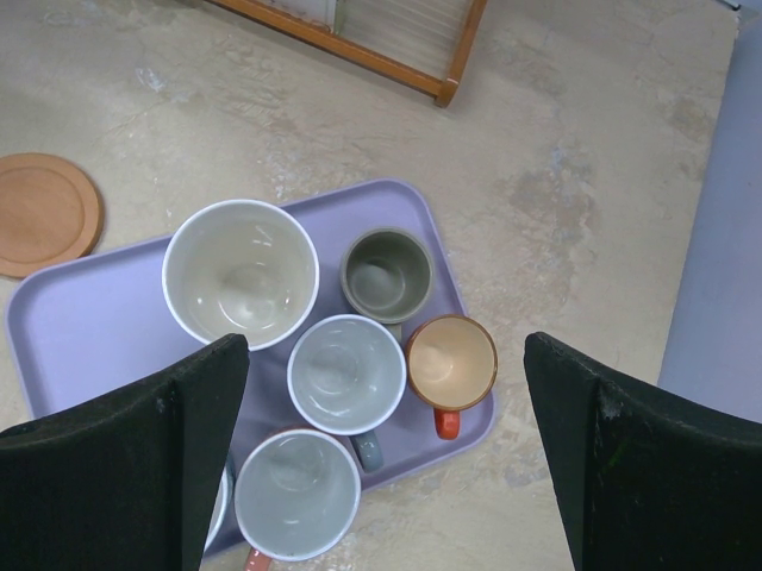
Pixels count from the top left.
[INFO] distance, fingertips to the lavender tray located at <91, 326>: 271 mm
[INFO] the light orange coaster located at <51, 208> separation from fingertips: 305 mm
